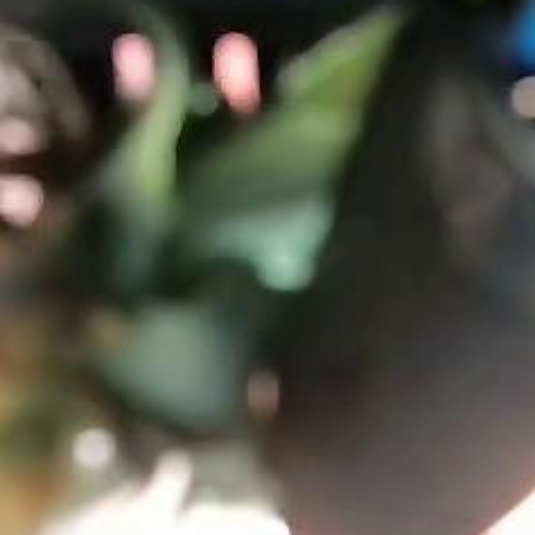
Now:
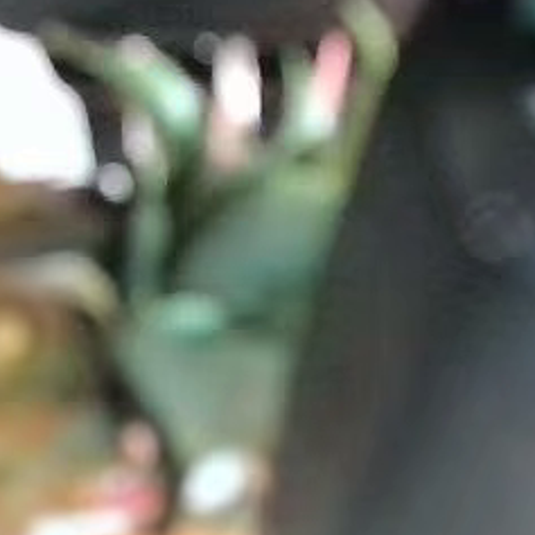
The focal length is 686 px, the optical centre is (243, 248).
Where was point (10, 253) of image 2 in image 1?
moved
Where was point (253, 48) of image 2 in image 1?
on the gripper
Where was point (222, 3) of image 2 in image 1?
on the gripper
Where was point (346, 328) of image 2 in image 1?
on the gripper
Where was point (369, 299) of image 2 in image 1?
on the gripper
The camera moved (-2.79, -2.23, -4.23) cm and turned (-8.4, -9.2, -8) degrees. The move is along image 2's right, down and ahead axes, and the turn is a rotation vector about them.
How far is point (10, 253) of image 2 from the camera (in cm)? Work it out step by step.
Match in image 1: it moved, so can't triangulate
Estimated depth ≈ 10.6 cm
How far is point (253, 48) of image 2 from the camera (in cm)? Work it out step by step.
Match in image 1: it moves with the camera, so can't triangulate
Estimated depth ≈ 7.5 cm
